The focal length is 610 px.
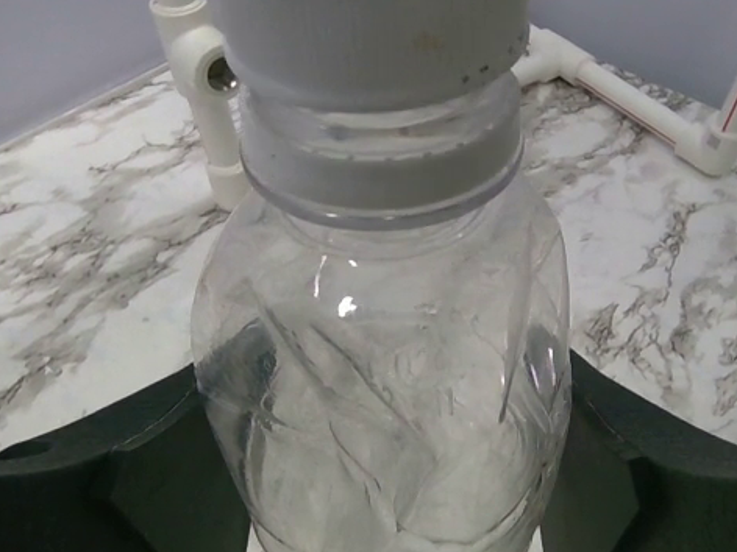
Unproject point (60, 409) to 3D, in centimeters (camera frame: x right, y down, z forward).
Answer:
(-19.1, 8.3, 40.0)

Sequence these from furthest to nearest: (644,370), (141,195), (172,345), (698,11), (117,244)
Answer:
1. (698,11)
2. (141,195)
3. (117,244)
4. (172,345)
5. (644,370)

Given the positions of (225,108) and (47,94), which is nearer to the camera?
(225,108)

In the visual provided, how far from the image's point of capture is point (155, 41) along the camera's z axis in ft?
2.136

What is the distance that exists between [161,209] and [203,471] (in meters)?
0.439

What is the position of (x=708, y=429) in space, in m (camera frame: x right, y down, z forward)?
(0.216, 0.098, 0.371)

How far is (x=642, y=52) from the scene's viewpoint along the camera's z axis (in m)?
0.655

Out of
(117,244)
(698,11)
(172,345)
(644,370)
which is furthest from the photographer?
(698,11)

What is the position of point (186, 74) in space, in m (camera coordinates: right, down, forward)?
(-0.109, -0.122, 0.375)

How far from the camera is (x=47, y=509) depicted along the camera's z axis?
6.4cm

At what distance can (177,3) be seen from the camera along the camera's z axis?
36.4cm

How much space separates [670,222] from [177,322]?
15.52 inches

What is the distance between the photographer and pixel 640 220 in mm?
490

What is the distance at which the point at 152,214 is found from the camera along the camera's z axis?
1.674 ft

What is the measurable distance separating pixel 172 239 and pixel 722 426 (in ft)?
1.362

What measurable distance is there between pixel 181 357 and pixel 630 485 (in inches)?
15.18

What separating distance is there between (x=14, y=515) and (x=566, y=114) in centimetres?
60.0

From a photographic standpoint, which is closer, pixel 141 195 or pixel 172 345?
pixel 172 345

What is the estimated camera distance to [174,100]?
61.3 cm

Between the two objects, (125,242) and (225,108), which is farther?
(125,242)

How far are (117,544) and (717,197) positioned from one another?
0.553m

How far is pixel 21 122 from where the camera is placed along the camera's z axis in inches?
23.25

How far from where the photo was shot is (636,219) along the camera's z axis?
1.611 ft
